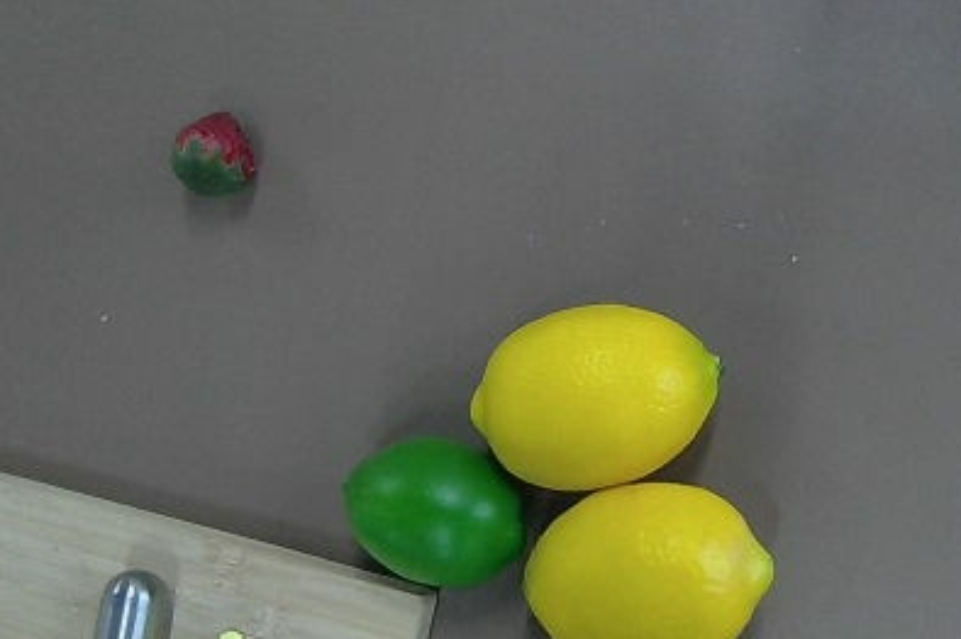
The lime is approximately 0.065 metres in width.
